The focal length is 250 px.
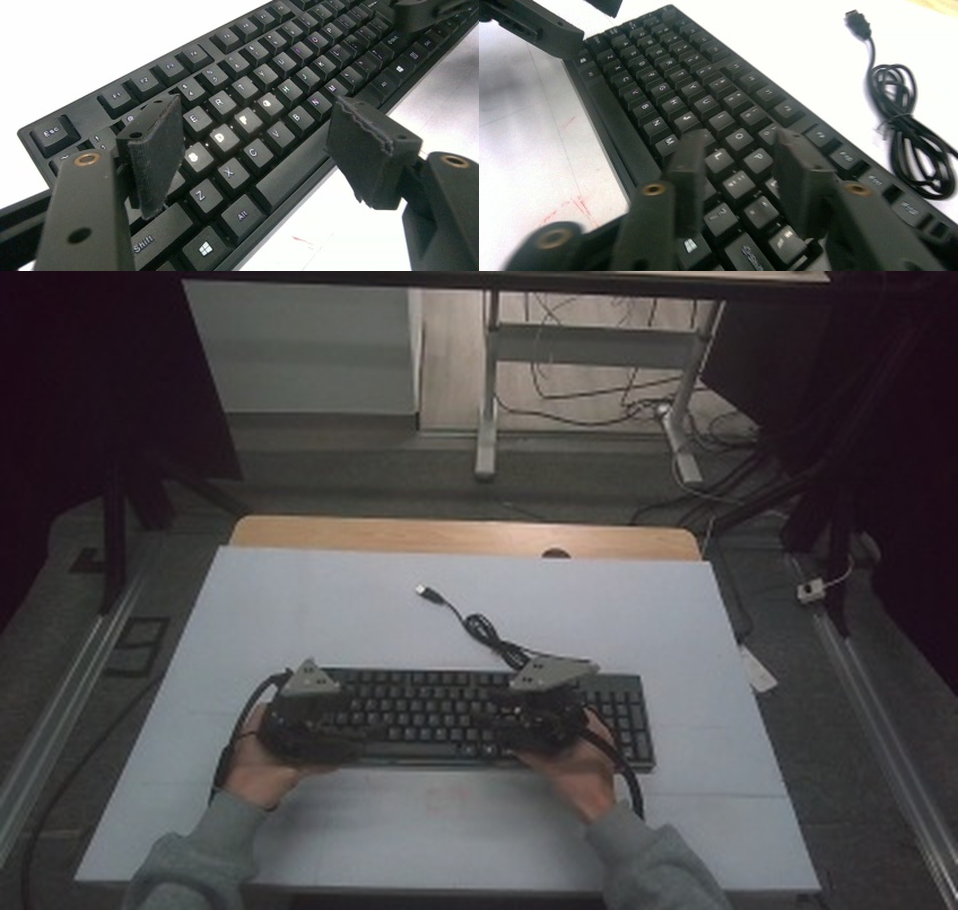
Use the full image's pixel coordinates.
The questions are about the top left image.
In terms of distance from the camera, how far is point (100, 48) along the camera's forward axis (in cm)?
18.3

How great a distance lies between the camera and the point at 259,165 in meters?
0.137

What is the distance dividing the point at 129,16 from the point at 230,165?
159 mm

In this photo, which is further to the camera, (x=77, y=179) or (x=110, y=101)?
(x=110, y=101)

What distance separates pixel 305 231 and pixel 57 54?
208 millimetres

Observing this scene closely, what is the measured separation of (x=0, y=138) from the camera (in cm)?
14.4

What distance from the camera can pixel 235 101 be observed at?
157 millimetres

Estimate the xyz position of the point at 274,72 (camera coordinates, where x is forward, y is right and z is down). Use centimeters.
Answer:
(16.6, 2.3, -4.3)

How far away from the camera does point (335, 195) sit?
15.5cm

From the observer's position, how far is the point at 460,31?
0.745ft

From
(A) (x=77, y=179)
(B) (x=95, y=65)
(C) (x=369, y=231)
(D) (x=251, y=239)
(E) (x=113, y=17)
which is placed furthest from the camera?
(E) (x=113, y=17)

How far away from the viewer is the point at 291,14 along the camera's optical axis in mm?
197

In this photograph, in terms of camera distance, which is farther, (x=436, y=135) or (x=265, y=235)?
(x=436, y=135)

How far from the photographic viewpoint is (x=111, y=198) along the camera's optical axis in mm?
60

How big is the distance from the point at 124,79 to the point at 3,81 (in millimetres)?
84

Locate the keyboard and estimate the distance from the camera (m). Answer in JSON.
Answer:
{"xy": [271, 85], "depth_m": 0.164}

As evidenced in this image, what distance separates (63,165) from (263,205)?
0.093 m

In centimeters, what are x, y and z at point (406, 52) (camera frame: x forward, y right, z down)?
(19.6, 13.4, -6.7)
